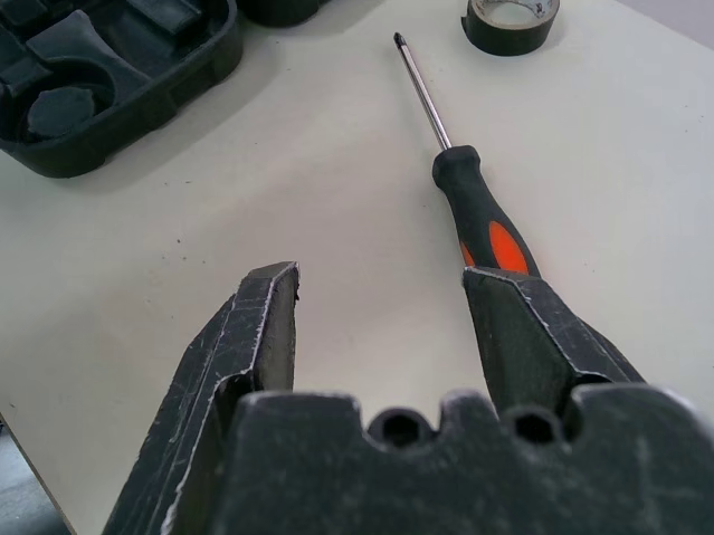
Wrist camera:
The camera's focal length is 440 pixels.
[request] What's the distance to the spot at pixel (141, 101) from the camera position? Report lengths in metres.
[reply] 0.213 m
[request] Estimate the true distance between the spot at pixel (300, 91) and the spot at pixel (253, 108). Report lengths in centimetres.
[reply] 2.7 cm
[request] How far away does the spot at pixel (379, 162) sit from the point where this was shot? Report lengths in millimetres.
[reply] 221 mm
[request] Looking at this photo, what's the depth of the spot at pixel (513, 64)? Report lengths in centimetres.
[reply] 24.5 cm
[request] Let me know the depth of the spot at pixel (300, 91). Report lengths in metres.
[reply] 0.241 m
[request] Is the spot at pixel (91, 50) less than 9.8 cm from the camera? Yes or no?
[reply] No
